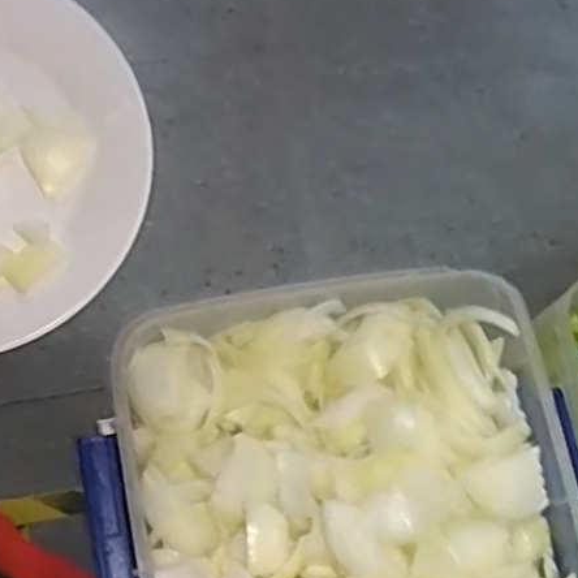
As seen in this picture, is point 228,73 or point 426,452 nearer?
point 426,452

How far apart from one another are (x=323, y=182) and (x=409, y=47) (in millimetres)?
517

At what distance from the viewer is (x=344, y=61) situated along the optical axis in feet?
7.731

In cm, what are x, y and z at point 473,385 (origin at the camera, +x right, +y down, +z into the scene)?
(12.5, 7.0, 64.1)

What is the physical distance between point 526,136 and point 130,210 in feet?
5.989

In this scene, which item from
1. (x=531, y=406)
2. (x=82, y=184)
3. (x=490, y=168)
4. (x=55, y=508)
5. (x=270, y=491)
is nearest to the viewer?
(x=82, y=184)

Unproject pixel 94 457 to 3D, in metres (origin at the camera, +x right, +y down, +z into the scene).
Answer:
(-0.132, 0.114, 0.576)

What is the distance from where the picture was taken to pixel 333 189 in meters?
2.035

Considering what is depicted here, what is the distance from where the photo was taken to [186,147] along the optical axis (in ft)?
7.050

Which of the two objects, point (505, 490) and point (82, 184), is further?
point (505, 490)

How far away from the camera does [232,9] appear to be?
2.512 metres

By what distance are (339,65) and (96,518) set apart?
1932 mm

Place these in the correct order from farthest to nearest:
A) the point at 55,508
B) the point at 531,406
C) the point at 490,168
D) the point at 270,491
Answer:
the point at 490,168
the point at 55,508
the point at 531,406
the point at 270,491

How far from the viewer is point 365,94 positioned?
2.281 m

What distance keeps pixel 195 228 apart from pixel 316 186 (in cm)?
28.8

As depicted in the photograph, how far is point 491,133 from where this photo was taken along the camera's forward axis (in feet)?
7.106

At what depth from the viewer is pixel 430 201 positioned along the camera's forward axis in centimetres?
203.9

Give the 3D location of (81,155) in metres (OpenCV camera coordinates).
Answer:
(-0.124, -0.079, 0.522)

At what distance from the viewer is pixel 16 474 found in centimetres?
156.9

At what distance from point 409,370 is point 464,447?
0.063 meters

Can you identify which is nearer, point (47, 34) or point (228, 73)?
point (47, 34)

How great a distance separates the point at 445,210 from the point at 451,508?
149.3 centimetres

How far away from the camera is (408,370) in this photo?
2.061 ft
